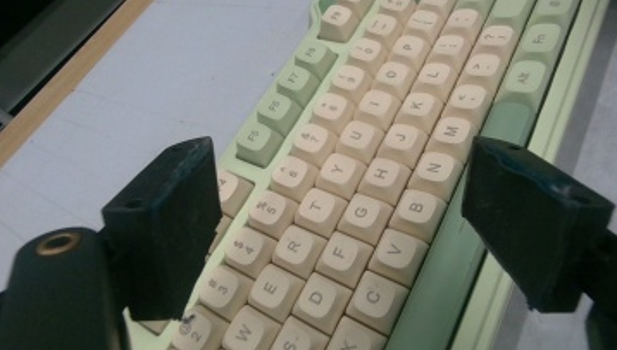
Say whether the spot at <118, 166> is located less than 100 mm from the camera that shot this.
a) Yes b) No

b

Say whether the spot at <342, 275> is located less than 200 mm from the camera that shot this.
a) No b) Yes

b

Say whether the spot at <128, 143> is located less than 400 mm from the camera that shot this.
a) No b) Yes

b

